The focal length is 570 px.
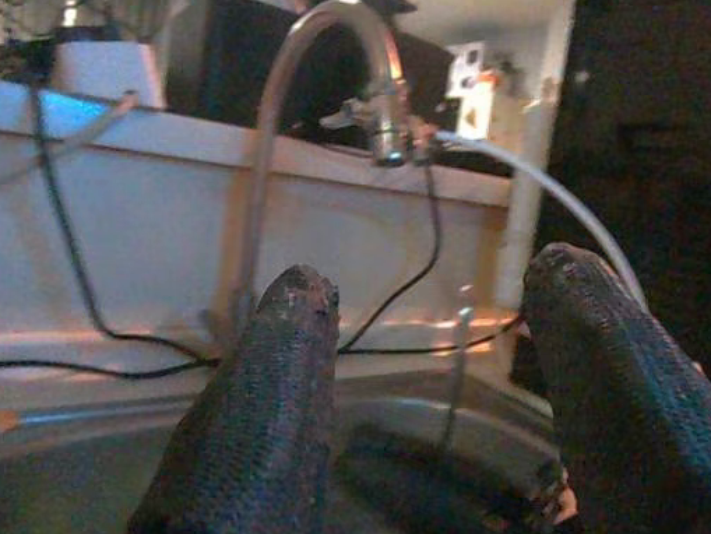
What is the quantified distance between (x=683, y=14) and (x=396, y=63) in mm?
294

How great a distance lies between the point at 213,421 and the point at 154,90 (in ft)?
1.417

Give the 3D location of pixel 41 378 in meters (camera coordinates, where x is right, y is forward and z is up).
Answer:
(-0.258, 0.479, -0.091)

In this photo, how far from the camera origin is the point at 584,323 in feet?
0.259

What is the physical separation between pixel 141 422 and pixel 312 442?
1.409 feet

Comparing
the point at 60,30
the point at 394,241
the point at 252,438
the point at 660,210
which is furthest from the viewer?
the point at 394,241

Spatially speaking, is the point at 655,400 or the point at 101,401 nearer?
the point at 655,400

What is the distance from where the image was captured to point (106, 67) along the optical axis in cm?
42.2

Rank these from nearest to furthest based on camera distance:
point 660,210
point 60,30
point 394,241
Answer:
point 60,30 < point 660,210 < point 394,241

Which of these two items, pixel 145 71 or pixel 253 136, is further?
pixel 253 136

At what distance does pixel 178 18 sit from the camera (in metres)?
0.652

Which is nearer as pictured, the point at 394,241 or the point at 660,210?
the point at 660,210

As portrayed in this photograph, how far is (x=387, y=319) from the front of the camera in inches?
27.40

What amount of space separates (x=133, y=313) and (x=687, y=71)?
53.1 cm

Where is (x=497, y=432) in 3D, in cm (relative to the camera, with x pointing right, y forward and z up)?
(13.7, 53.9, -15.9)

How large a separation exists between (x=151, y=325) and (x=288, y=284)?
0.468 meters

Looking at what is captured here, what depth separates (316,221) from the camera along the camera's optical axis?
601 mm

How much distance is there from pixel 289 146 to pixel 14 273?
0.819 ft

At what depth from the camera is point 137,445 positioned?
44.8 cm

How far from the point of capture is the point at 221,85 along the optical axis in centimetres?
59.1

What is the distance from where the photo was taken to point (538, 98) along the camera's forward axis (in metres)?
0.627

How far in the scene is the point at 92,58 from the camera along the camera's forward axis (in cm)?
41.7

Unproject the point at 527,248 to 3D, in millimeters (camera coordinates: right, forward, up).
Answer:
(188, 607, 20)
